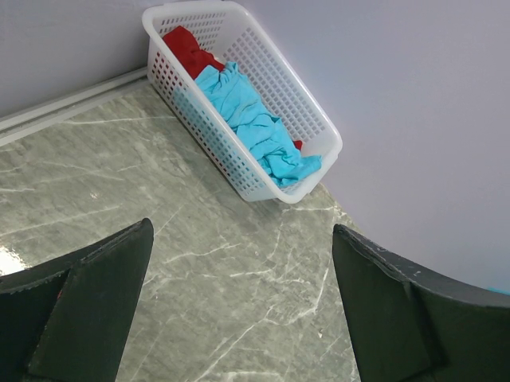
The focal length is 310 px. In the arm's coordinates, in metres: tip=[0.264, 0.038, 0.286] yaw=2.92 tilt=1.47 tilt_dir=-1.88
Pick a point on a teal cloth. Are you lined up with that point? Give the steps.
Teal cloth: pixel (229, 91)
Spot straight below the gripper: (89, 312)
Offset right in the image: about 0.102 m
Offset up in the image: about 0.348 m
Image right, in the arm's axes = (cos(yaw), sin(yaw)) = (cos(2.92), sin(2.92)) = (-0.976, 0.220)
Image up, in the arm's axes = (-sin(yaw), cos(yaw)) = (-0.220, -0.976)
Move = offset right * image right + offset up * image up = 0.102 * (-0.976, 0.220) + 0.348 * (-0.220, -0.976) = (-0.176, -0.317) m
Goal = tip + move = (0.264, 0.038) + (-0.176, -0.317) = (0.088, -0.279) m
Length of the move = sqrt((-0.176)^2 + (-0.317)^2) = 0.363 m
Lined up (within 0.02 m)? 0.363 >= 0.02, so no
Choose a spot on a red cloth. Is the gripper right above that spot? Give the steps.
Red cloth: pixel (183, 44)
Spot straight below the gripper: (89, 312)
Offset right in the image: about 0.013 m
Offset up in the image: about 0.390 m
Image right, in the arm's axes = (cos(yaw), sin(yaw)) = (cos(2.92), sin(2.92)) = (-0.976, 0.220)
Image up, in the arm's axes = (-sin(yaw), cos(yaw)) = (-0.220, -0.976)
Move = offset right * image right + offset up * image up = 0.013 * (-0.976, 0.220) + 0.390 * (-0.220, -0.976) = (-0.098, -0.378) m
Goal = tip + move = (0.264, 0.038) + (-0.098, -0.378) = (0.166, -0.340) m
Length of the move = sqrt((-0.098)^2 + (-0.378)^2) = 0.390 m
Lined up (within 0.02 m)? 0.390 >= 0.02, so no
